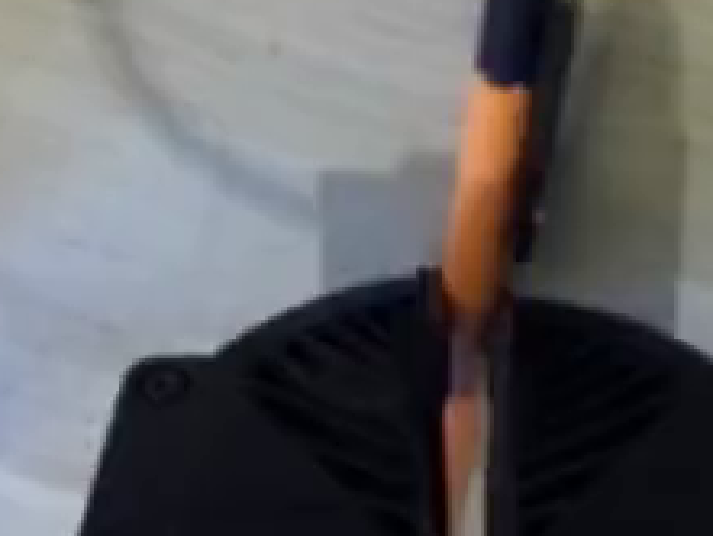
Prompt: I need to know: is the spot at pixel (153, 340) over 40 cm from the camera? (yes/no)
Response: No.

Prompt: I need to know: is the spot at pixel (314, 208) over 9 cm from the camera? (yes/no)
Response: Yes.

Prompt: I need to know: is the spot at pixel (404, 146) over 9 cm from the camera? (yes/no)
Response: Yes.

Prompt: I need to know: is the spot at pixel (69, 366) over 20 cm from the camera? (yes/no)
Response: Yes.

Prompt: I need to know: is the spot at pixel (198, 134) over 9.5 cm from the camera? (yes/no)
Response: Yes.

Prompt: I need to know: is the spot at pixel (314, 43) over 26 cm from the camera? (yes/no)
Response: No.

